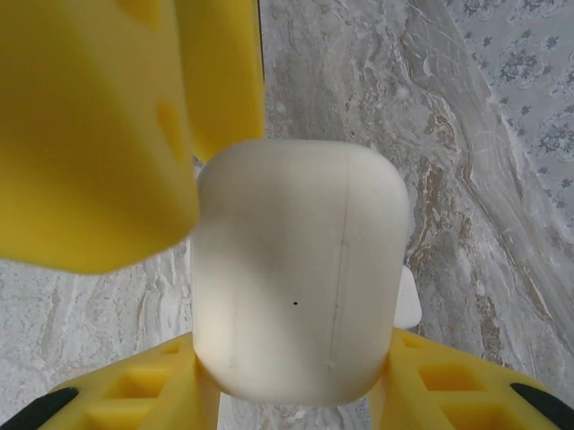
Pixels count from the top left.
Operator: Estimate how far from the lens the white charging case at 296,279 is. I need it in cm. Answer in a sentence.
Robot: The estimated depth of the white charging case at 296,279 from the camera is 7.3 cm.
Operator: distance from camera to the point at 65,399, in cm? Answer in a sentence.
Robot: From where the picture was taken, the point at 65,399 is about 6.1 cm away.
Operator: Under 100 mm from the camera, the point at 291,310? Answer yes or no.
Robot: Yes.
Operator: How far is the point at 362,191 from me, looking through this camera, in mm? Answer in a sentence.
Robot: Looking through the camera, the point at 362,191 is about 71 mm away.
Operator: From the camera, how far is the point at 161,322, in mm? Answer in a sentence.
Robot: In this image, the depth of the point at 161,322 is roughly 263 mm.
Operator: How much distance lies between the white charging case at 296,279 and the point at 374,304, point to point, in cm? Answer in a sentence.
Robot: The vector from the white charging case at 296,279 to the point at 374,304 has a length of 1.8 cm.
